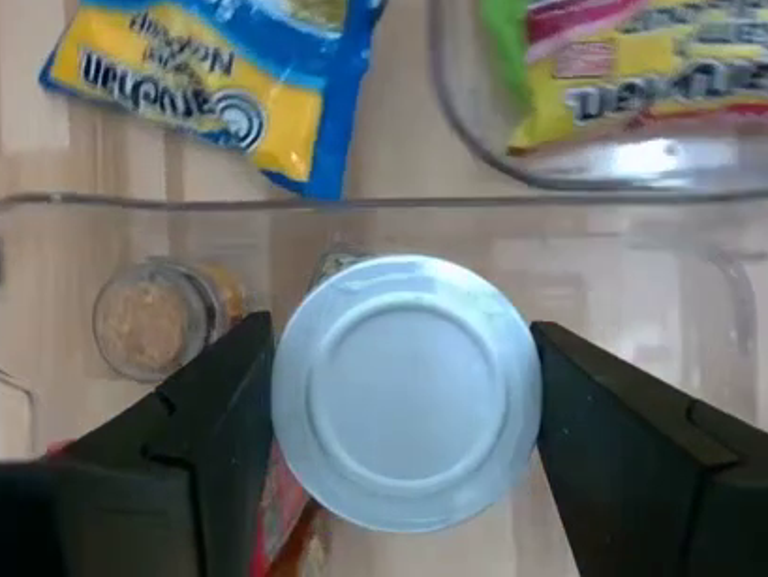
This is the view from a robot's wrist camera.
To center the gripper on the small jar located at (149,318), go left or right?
left
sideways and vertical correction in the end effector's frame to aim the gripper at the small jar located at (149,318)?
left: 7.4 cm, down: 3.6 cm
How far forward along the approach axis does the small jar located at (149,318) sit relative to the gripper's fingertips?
around 7.7 cm
